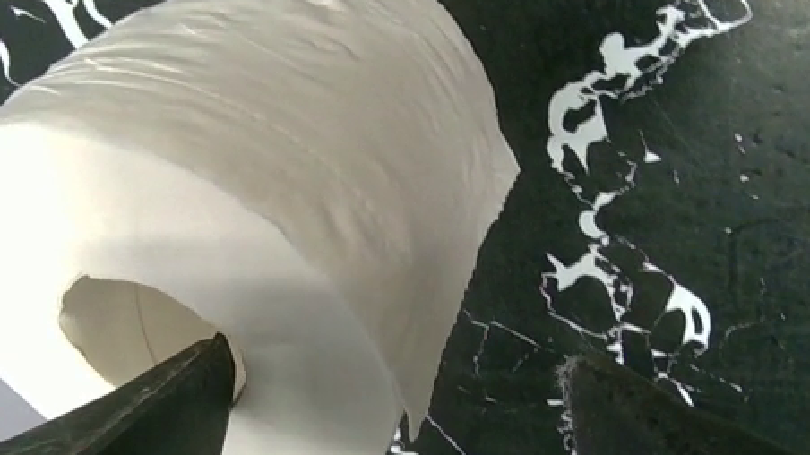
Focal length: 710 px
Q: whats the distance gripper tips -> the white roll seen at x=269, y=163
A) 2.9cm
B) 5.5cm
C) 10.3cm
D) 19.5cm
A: B
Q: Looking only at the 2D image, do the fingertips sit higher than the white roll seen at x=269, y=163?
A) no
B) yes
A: A
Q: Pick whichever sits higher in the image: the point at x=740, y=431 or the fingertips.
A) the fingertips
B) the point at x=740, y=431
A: A
